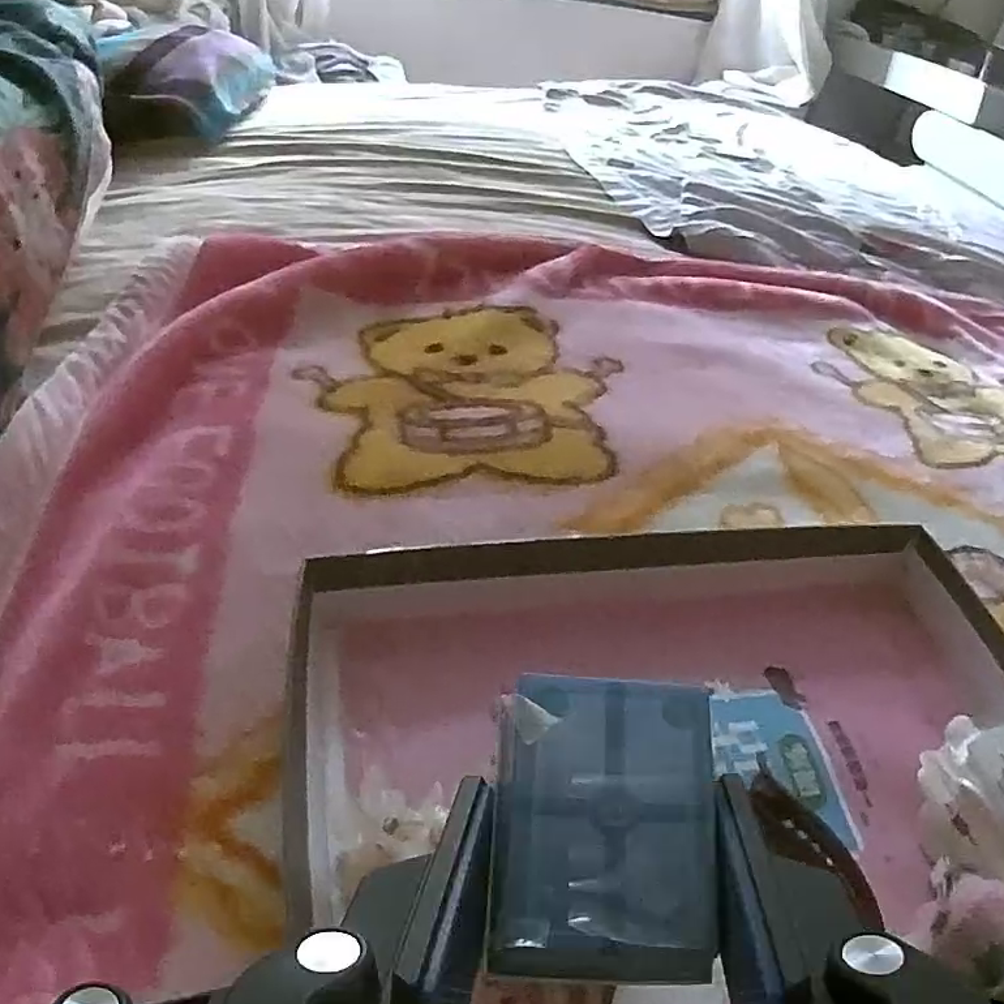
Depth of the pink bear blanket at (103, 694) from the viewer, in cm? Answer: It's 29.0 centimeters away.
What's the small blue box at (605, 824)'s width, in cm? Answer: It's about 2.9 centimeters across.
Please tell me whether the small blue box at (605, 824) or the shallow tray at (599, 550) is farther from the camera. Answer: The shallow tray, it's more distant.
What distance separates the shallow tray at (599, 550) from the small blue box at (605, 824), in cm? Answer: Looks like 25.5 centimeters.
